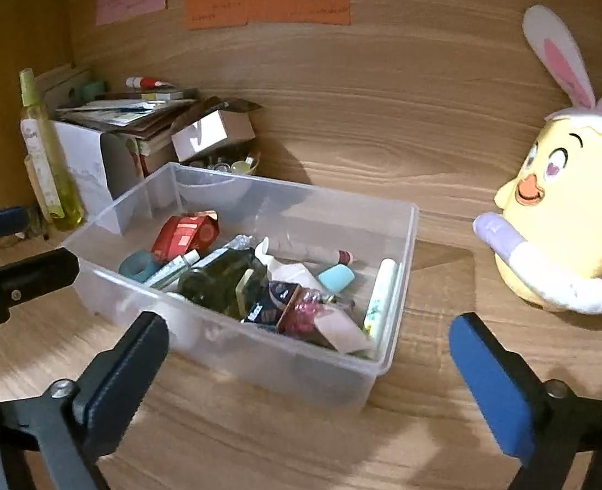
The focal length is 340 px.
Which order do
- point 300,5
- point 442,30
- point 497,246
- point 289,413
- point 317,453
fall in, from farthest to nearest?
point 300,5
point 442,30
point 497,246
point 289,413
point 317,453

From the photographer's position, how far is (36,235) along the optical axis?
1.208 ft

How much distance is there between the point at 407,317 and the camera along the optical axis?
10.67 inches

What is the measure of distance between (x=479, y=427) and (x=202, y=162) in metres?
0.369

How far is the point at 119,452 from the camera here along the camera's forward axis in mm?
175

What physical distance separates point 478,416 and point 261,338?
0.530ft

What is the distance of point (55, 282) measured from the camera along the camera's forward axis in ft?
0.427

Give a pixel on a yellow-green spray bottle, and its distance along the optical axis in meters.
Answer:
(47, 165), 0.324 meters

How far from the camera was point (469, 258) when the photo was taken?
1.062 feet

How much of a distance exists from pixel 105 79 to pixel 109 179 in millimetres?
238

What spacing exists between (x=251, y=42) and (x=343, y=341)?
33.0 centimetres

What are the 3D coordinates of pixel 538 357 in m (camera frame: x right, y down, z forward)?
(0.195, 0.097, 0.220)

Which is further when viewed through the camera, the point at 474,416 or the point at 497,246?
the point at 497,246

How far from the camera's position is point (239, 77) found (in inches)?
14.58

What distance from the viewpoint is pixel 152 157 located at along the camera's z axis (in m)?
0.359

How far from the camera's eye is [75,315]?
269mm

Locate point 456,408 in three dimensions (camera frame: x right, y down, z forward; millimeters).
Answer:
(107, 116, 200)

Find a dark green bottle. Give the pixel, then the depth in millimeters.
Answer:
(225, 281), 246 millimeters

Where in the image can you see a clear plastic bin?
(403, 264)

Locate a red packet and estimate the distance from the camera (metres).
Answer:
(184, 234), 0.307 metres

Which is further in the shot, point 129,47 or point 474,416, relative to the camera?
point 129,47
